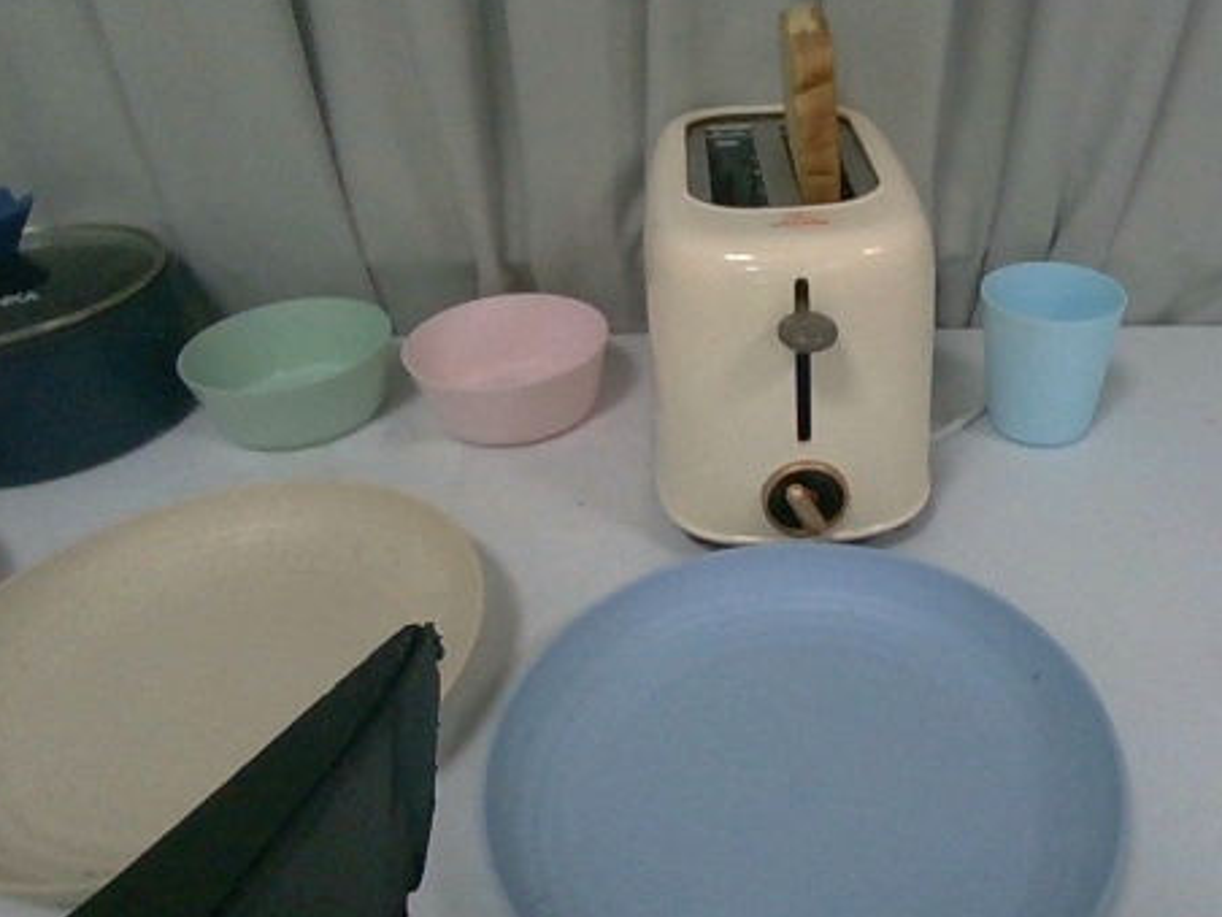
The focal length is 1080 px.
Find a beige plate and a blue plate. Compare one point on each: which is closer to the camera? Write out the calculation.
Beige plate: at (155, 661), depth: about 46.4 cm
Blue plate: at (801, 785), depth: about 39.9 cm
Comparison: 39.9 < 46.4
Closer: blue plate
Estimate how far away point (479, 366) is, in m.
0.667
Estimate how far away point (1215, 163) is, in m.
0.641
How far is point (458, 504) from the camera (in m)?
0.565
